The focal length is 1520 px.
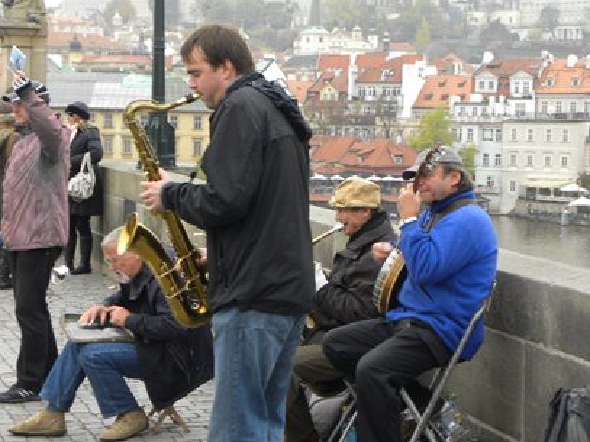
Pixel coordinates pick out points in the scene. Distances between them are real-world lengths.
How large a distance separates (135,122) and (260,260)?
1.96 metres

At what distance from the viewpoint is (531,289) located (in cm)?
536

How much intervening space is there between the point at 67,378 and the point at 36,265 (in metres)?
0.91

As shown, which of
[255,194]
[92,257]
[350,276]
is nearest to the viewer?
[255,194]

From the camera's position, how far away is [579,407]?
189 inches

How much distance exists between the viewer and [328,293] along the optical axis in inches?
236

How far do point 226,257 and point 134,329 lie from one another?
2.19 metres

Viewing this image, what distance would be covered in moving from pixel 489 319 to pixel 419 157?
746mm

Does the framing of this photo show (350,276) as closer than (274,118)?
No

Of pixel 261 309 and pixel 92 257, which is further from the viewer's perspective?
pixel 92 257

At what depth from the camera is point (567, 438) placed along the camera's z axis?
4751 millimetres

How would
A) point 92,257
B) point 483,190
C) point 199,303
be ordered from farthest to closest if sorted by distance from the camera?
point 483,190 → point 92,257 → point 199,303

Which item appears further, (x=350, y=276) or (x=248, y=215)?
(x=350, y=276)

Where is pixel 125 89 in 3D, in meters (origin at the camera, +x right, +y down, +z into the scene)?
(-6.84, -5.32, 61.29)

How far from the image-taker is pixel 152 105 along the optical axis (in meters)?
5.69

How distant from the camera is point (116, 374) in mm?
6349

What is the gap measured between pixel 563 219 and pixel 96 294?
50017mm

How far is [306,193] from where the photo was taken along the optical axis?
13.6 feet

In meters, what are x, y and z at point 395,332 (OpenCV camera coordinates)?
(0.36, 0.40, 5.47)

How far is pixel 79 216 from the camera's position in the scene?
40.7 ft

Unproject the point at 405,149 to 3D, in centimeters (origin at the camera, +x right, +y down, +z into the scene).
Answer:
(558, -360, 7682)

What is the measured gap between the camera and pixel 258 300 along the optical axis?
4.08m

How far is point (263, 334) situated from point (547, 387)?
1546 mm
